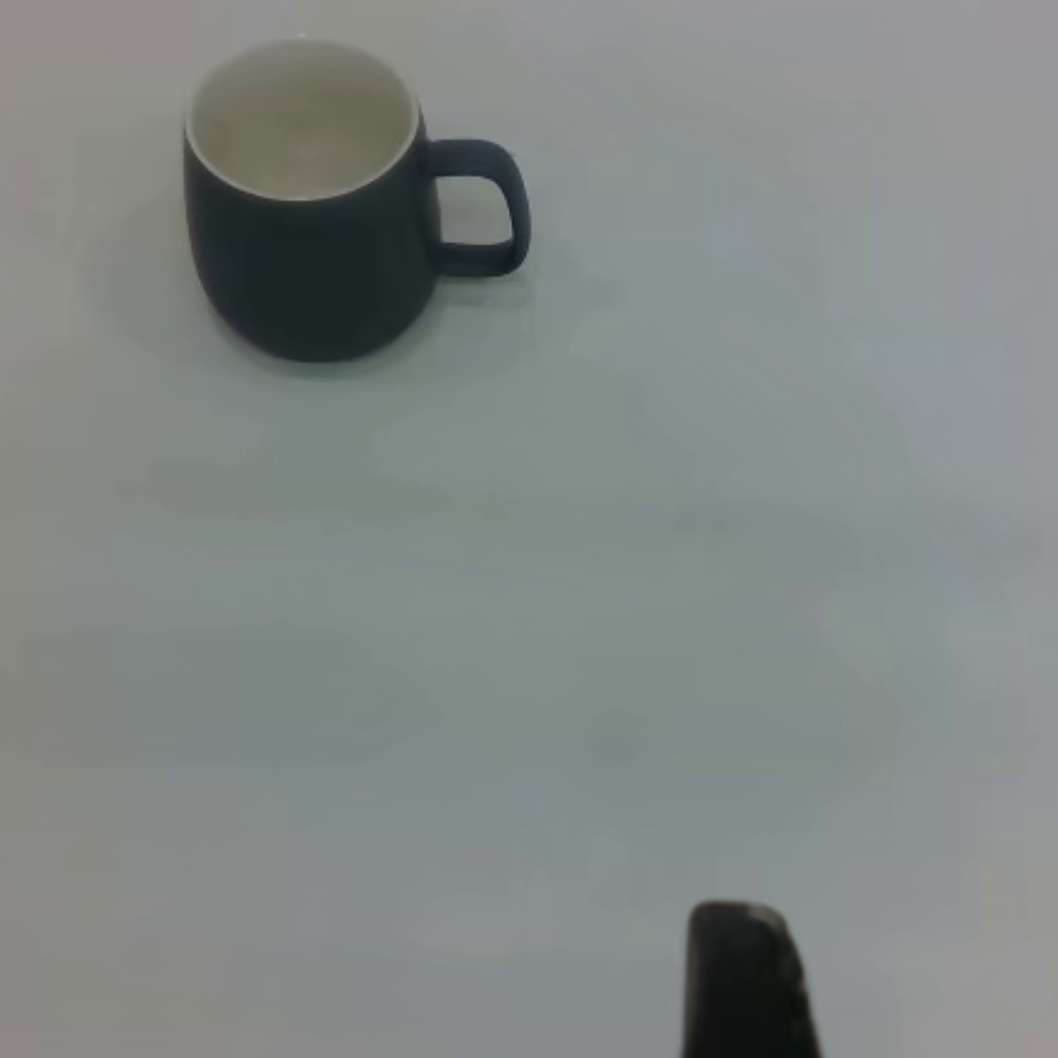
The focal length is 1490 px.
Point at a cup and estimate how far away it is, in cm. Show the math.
Location: (309, 160)
Opposite edges: (255, 47), (413, 318)
Apparent size = √((413 - 255)² + (318 - 47)²) = 314 px
Real size ≈ 10.7 cm
Depth = focal length × real size / apparent size = 1490 × 10.7 / 314 = 50.8 cm
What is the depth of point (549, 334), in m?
0.569
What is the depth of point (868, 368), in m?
0.564
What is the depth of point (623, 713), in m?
0.496
